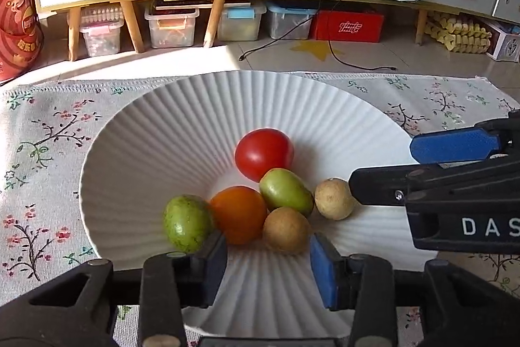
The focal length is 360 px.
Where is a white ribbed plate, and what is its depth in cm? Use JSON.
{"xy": [171, 144], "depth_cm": 23.3}
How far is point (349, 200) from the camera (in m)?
0.203
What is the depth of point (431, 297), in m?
0.079
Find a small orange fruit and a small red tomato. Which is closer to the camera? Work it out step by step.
Small orange fruit: at (237, 207), depth: about 18.8 cm
Small red tomato: at (261, 151), depth: about 22.6 cm
Depths: 18.8 < 22.6
Answer: small orange fruit
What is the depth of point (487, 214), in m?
0.086
